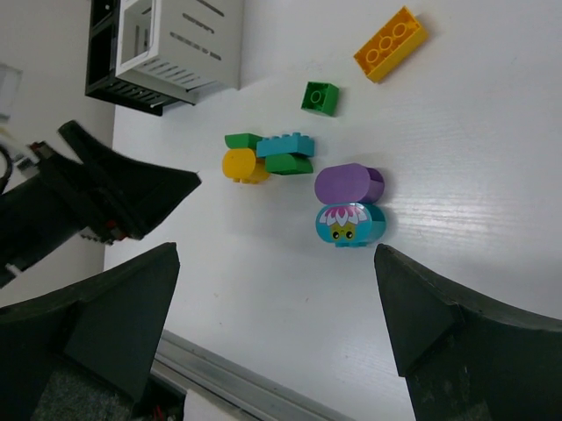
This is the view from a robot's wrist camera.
In the camera's frame, moving the yellow lego near (402, 34) to where the green lego near (320, 96) is takes 0.07 m left, 0.04 m down and 0.06 m forward.
Toward the purple lego near (348, 183), the yellow lego near (402, 34) must move in the image in this vertical direction: down.
